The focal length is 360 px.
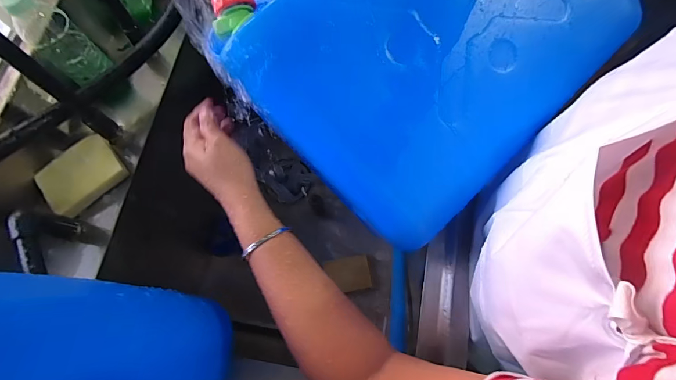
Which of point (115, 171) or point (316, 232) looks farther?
point (316, 232)

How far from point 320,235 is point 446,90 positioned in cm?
55.9

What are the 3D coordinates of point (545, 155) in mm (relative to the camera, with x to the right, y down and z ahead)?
(179, -30, 307)

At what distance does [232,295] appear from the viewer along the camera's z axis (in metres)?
0.830

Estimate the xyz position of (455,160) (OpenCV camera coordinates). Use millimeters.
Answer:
(113, -29, 344)

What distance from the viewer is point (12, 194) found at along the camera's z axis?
19.29 inches

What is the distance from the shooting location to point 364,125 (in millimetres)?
331

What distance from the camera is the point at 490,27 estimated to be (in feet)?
1.114

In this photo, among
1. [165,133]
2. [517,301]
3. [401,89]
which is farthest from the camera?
[165,133]

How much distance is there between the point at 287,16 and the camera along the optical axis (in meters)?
0.323

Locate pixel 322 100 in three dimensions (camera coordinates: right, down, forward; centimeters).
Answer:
(-1.5, -8.1, 32.4)

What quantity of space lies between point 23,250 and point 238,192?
257 mm

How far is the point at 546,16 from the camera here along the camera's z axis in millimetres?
350

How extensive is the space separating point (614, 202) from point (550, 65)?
197 mm

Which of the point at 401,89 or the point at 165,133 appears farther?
the point at 165,133

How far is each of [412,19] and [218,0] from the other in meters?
0.180

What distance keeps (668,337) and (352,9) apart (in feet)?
1.031

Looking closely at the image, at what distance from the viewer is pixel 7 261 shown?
20.06 inches

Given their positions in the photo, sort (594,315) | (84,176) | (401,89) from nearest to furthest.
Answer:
(594,315) → (401,89) → (84,176)

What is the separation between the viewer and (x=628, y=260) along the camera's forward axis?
0.186 m

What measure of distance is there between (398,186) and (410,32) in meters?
0.144

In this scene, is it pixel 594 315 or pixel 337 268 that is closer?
pixel 594 315

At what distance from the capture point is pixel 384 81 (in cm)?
32.9
